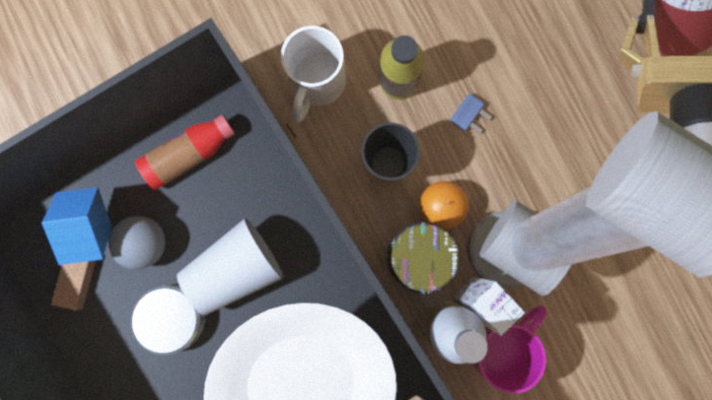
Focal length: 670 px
- What's the range from the camera to the bottle seen at (183, 152)? No need to be exact.
- 849mm.
- What's the range from the camera to the can seen at (166, 320)? No need to be exact.
- 841mm.
- What's the range from the camera to the mug seen at (515, 355)? No need to be exact.
- 862mm.
- What's the range from the camera to the spot at pixel (161, 83)? No need to be exact.
- 800mm.
- What's the range from the camera to the charger seen at (469, 113)? No need to be exact.
- 880mm.
